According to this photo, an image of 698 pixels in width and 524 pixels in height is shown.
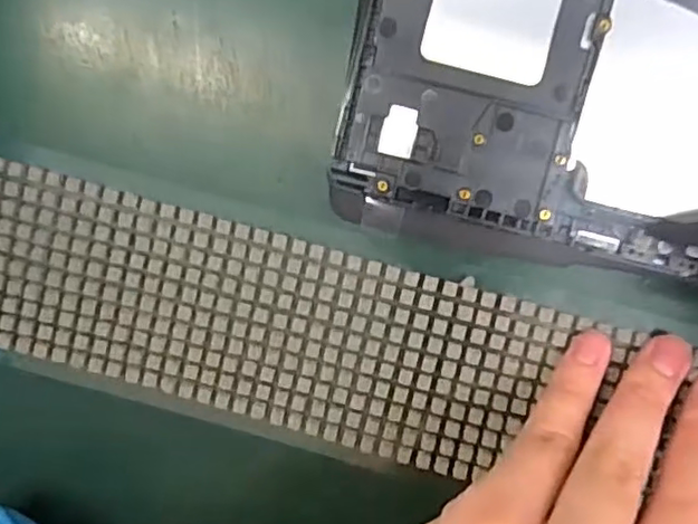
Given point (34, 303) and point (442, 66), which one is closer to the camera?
point (442, 66)

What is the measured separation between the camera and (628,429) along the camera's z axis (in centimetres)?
17.7

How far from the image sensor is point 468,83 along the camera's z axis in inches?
6.75

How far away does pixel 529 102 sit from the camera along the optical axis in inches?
6.71

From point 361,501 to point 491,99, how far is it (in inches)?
5.30

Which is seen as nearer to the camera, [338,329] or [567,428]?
[567,428]

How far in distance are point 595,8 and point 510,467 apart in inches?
4.68

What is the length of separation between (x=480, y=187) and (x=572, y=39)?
4.4 cm

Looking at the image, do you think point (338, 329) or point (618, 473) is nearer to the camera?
point (618, 473)

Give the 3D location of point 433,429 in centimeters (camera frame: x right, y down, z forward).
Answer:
(2.7, 5.2, 21.0)

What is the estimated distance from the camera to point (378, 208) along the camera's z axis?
18.1 centimetres

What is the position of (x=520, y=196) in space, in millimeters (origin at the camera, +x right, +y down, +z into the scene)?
(46, -18, 174)

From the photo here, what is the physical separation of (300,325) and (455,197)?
0.067m

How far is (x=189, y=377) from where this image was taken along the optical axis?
21.9 centimetres

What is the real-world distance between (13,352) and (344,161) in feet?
0.419

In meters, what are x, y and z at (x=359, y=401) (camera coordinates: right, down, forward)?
(0.004, 0.044, 0.213)

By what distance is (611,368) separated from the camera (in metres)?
0.200

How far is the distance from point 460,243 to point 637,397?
0.066 metres

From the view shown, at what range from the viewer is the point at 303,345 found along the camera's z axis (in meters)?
0.213

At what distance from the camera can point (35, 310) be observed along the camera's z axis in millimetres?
221

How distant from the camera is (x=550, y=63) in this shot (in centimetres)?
16.8
